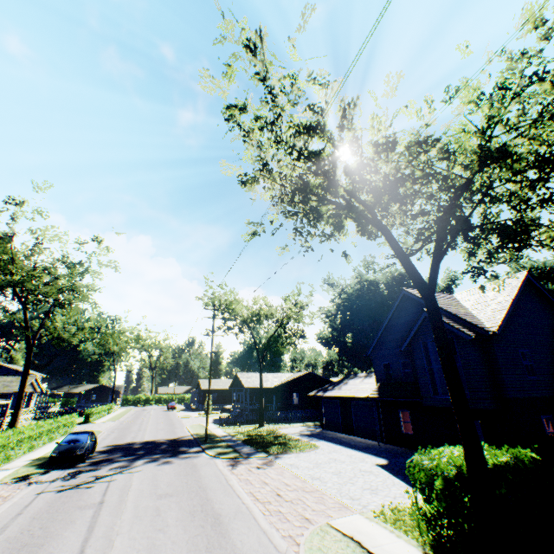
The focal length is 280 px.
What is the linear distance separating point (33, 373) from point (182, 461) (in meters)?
63.0

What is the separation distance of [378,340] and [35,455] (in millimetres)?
27367

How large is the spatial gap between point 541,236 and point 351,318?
47705 millimetres

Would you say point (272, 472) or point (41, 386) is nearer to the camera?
point (272, 472)

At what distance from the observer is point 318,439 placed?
24.4 metres

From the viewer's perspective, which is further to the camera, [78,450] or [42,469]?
[78,450]

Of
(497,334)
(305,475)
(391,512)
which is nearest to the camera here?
(391,512)

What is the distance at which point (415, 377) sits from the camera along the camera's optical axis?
2016 cm

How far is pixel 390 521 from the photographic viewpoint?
9.20 meters

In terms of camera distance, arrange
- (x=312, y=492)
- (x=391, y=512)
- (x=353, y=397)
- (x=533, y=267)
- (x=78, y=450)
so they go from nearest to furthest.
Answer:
(x=391, y=512)
(x=312, y=492)
(x=78, y=450)
(x=353, y=397)
(x=533, y=267)

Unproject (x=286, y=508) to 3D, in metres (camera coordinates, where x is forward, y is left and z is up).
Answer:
(10.34, -0.34, -8.65)

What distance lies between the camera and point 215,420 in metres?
41.3

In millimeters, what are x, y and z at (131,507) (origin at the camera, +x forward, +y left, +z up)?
(10797, 5685, -8992)

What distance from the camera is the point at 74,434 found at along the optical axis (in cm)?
1908

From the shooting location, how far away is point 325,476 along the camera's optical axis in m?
14.1

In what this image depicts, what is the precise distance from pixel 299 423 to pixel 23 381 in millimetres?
30565

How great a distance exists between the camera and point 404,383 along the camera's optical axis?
20828 mm

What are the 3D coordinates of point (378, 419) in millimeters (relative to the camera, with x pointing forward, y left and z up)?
(22938, -8422, -11791)

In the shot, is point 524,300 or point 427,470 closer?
point 427,470

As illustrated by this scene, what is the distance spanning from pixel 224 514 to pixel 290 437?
16.7 m

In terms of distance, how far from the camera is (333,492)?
12.0 meters

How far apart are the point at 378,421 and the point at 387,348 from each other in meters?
6.11

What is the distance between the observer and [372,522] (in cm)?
905
